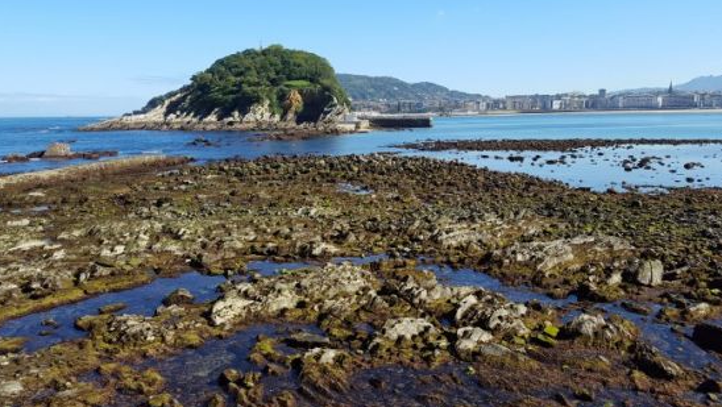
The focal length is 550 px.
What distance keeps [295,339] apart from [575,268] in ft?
42.4

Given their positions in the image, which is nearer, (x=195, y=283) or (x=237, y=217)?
(x=195, y=283)

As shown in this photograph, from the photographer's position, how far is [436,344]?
16078mm

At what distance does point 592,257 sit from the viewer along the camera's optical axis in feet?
79.9

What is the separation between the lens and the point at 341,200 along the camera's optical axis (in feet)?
133

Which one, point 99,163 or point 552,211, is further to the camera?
point 99,163

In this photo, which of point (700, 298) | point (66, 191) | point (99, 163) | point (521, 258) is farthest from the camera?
point (99, 163)

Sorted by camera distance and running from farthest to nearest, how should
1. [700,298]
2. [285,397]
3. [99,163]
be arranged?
[99,163] → [700,298] → [285,397]

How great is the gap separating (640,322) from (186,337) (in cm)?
1443

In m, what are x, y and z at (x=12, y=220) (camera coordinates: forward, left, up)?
(33.50, 21.09, -1.03)

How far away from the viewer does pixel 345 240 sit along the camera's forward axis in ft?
92.5

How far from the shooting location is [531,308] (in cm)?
1850

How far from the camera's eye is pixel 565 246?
25002mm

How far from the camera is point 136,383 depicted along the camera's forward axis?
14004 mm

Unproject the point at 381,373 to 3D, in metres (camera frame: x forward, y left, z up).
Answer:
(14.64, -0.55, -4.51)

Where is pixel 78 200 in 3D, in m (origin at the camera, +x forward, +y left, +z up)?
(40.40, 20.68, 0.20)

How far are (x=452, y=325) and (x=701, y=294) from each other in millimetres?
9683

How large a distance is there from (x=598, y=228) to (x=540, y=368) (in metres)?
17.3

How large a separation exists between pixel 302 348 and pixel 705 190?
4012cm

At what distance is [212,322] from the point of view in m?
17.8

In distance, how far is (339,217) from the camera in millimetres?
34066

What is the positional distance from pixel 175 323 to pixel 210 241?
9.98 metres

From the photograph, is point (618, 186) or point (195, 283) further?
point (618, 186)
